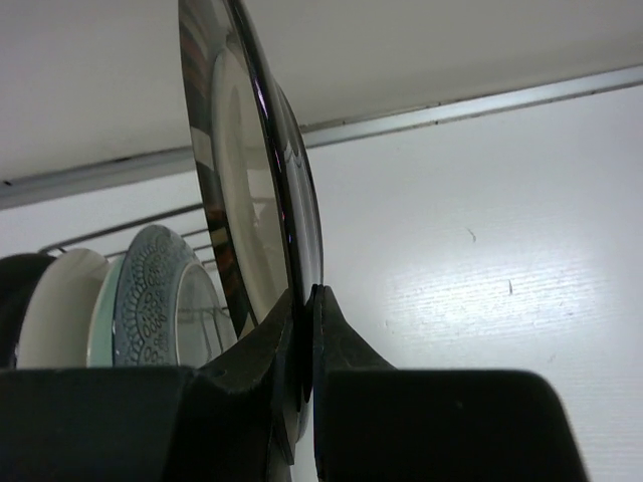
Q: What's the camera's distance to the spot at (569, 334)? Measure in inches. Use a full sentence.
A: Seen from the camera, the spot at (569, 334) lies at a depth of 14.8 inches.
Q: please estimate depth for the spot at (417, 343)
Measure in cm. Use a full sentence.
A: The spot at (417, 343) has a depth from the camera of 40.4 centimetres.
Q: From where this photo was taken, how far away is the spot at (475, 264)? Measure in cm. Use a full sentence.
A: From the viewpoint of this photo, the spot at (475, 264) is 41.9 centimetres away.
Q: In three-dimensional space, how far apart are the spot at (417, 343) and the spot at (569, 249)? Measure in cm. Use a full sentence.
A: The spot at (417, 343) and the spot at (569, 249) are 18.3 centimetres apart.
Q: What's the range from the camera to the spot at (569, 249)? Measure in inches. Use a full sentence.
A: Along the camera's viewing axis, the spot at (569, 249) is 15.9 inches out.
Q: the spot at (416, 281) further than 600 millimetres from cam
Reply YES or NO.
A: NO.
